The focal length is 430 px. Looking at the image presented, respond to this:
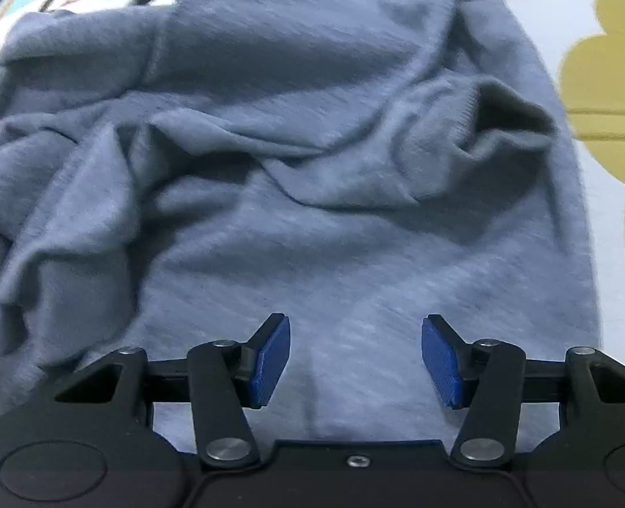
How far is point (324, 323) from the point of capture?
23.5cm

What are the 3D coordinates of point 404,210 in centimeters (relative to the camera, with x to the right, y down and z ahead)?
(5.0, -2.4, 23.5)

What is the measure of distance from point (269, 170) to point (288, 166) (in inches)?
0.47

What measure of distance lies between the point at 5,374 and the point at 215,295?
0.145 meters

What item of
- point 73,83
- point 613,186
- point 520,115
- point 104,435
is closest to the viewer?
point 104,435

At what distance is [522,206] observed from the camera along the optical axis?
0.224 meters

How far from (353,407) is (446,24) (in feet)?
0.798

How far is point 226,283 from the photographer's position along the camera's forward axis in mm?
243

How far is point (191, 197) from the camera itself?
0.254 m

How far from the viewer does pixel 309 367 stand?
22.7 centimetres

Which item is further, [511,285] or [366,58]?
[366,58]

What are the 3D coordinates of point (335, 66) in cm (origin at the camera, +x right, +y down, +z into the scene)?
(1.4, -12.4, 26.9)

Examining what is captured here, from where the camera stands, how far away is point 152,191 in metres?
0.254

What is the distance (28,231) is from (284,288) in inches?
6.81

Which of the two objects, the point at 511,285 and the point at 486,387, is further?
the point at 511,285

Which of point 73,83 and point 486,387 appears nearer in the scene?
point 486,387

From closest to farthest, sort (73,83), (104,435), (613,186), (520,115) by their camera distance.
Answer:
(104,435) → (520,115) → (613,186) → (73,83)

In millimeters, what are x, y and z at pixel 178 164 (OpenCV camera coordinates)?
(-83, -53, 254)

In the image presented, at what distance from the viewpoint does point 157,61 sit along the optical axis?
0.266m

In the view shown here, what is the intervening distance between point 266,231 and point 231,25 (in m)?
0.134

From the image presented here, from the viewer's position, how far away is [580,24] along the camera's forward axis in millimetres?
289

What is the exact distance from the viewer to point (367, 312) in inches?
9.19

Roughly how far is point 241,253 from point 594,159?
0.238 metres
